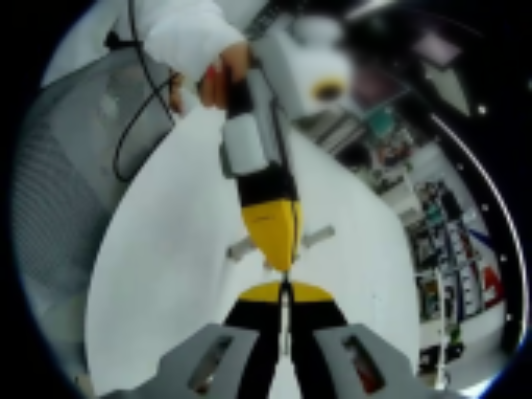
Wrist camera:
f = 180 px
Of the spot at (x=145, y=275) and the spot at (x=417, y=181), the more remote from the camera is the spot at (x=417, y=181).
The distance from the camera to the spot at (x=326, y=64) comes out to 3.5 inches.
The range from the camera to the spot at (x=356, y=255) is 16.5 inches.
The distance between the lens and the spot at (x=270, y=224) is 4.0 inches.
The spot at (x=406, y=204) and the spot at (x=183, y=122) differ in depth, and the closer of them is the spot at (x=183, y=122).
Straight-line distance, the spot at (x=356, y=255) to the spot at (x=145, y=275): 18.0 inches.
